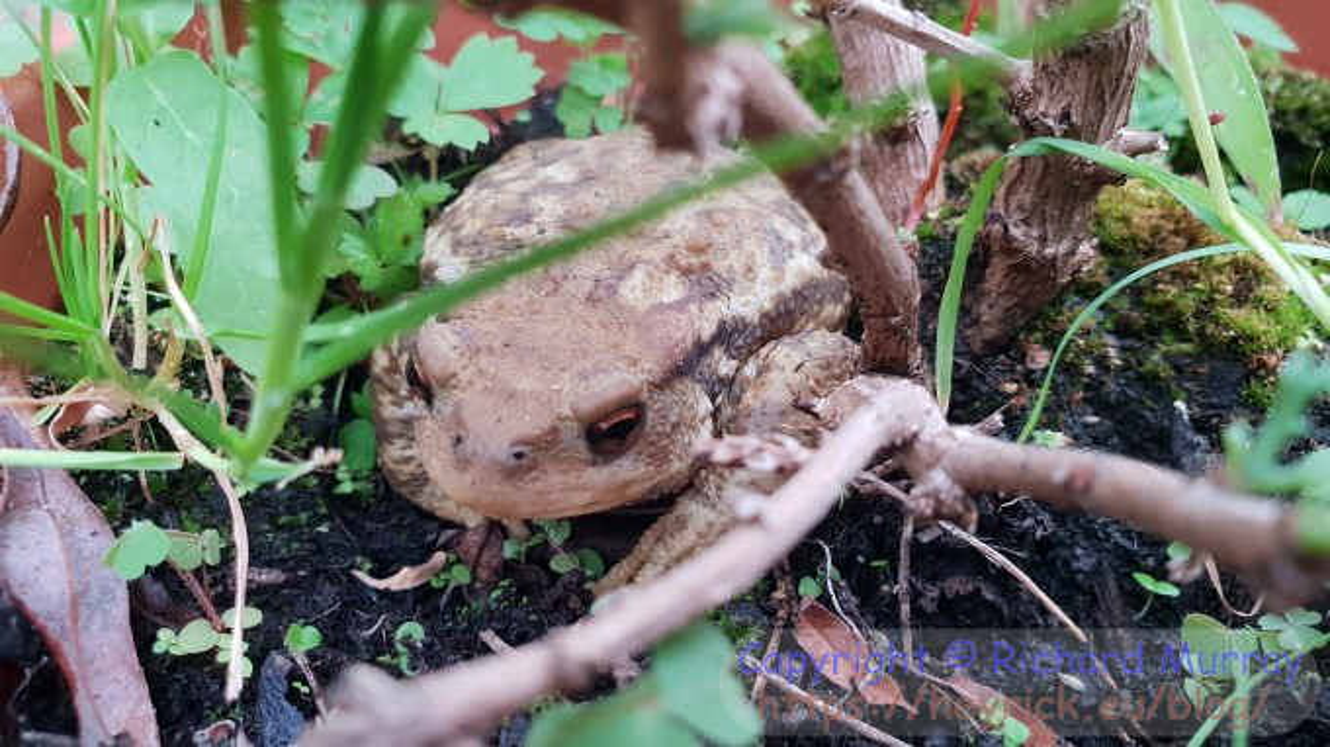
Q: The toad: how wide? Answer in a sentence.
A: Side to side, the width of the toad is about 5.8 cm.
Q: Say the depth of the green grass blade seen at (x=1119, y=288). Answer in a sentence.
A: Looking through the camera, the green grass blade seen at (x=1119, y=288) is about 17.7 cm away.
